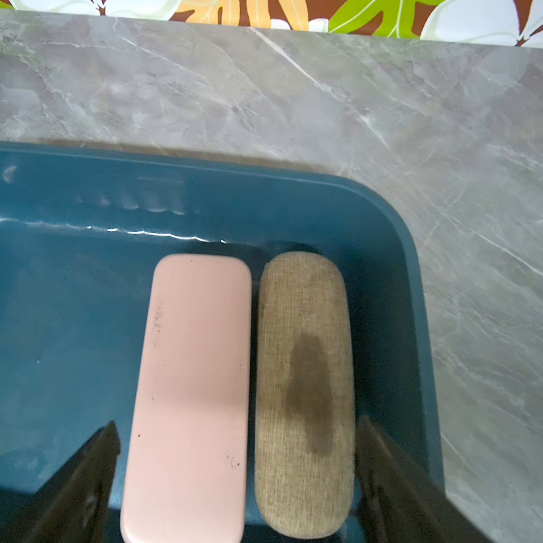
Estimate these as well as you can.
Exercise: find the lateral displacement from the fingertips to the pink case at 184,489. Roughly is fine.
Just about 3 centimeters left.
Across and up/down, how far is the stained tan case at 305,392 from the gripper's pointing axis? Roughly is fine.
Move 4 centimeters right and 6 centimeters down.
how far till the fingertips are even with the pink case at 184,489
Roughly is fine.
The pink case at 184,489: 4 centimeters.
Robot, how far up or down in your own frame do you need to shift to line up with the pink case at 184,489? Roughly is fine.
Should be 9 centimeters down.
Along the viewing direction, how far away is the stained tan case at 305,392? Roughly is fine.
Around 18 centimeters.
